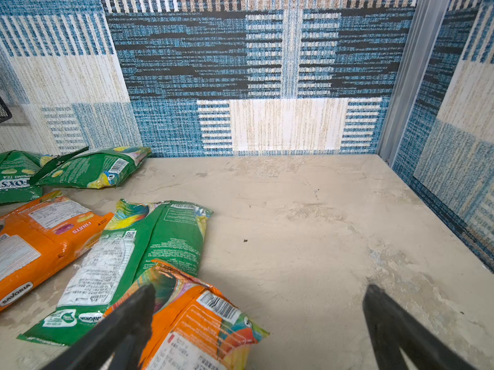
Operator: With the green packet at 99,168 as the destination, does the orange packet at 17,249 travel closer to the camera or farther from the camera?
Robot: Farther
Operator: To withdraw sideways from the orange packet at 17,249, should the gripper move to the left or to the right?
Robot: Right
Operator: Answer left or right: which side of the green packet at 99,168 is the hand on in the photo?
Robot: Right
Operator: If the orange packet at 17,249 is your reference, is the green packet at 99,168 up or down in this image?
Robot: Up
